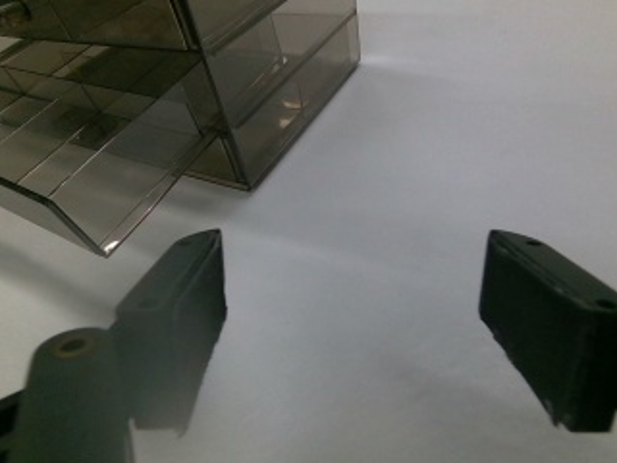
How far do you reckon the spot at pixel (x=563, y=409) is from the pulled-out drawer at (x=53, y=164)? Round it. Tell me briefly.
Somewhere around 28 cm.
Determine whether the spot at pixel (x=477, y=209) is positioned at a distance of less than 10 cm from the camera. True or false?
false
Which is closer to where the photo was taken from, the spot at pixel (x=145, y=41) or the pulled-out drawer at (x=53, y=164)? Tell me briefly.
It looks like the spot at pixel (x=145, y=41) is nearer.
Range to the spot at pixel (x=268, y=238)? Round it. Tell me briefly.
Estimated at 19 cm.
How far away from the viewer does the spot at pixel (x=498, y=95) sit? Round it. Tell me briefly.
The spot at pixel (x=498, y=95) sits about 22 cm away.
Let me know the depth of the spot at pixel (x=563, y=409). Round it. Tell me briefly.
The camera is 7 cm from the spot at pixel (x=563, y=409).
